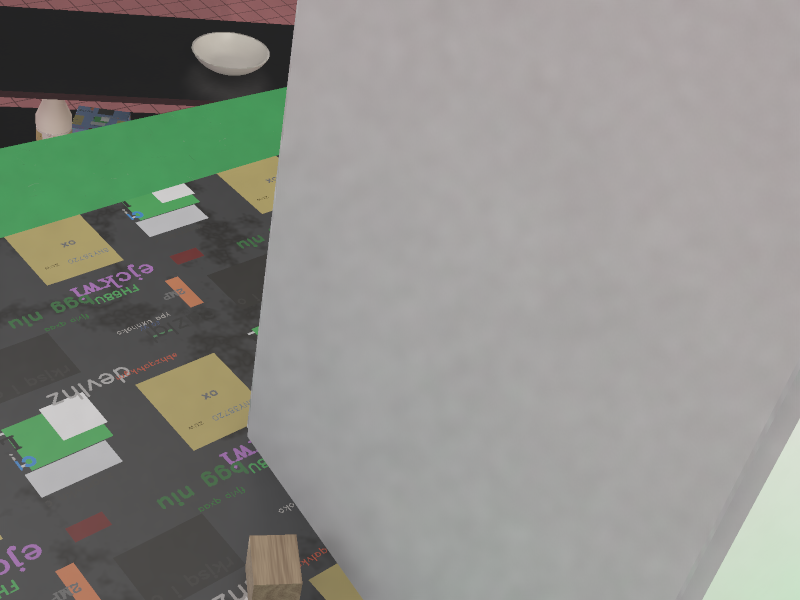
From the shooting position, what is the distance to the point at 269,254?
0.606 m

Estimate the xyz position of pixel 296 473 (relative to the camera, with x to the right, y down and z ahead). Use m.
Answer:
(-0.058, 0.097, 0.646)

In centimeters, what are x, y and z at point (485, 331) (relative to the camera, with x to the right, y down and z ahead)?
(3.4, 1.3, 46.1)

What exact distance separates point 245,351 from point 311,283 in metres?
0.188

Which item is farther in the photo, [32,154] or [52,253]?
[32,154]

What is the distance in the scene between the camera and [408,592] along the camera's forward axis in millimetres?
570

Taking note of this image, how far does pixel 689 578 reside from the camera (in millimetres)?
400

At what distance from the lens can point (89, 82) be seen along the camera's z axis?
1.710m

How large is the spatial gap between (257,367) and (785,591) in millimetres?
317

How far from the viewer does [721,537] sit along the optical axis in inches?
15.10

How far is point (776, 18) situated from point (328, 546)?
1.346ft

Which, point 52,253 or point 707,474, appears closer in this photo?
point 707,474

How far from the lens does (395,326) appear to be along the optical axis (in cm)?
51.8

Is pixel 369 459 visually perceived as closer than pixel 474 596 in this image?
No

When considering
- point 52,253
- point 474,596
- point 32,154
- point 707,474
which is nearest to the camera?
point 707,474

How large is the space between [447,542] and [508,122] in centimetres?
20.7

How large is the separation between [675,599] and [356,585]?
248 millimetres

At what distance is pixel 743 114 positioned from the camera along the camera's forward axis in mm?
329

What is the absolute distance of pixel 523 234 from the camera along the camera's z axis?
16.76 inches

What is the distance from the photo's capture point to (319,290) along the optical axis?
1.869 feet

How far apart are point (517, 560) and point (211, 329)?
0.340m

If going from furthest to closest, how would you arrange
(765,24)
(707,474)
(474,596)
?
1. (474,596)
2. (707,474)
3. (765,24)

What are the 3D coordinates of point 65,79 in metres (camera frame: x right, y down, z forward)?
(-0.494, -0.326, 1.705)
